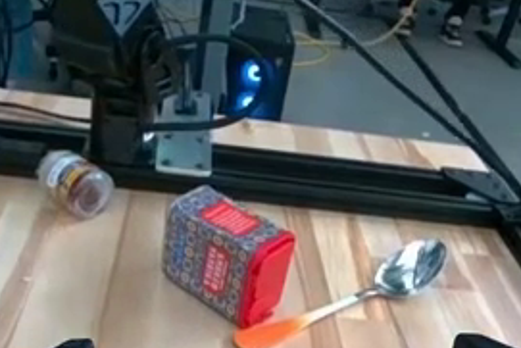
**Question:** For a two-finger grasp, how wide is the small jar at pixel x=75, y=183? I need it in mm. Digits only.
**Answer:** 42

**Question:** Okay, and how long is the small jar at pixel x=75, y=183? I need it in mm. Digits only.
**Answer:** 64

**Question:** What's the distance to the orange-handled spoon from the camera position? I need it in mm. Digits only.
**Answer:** 484

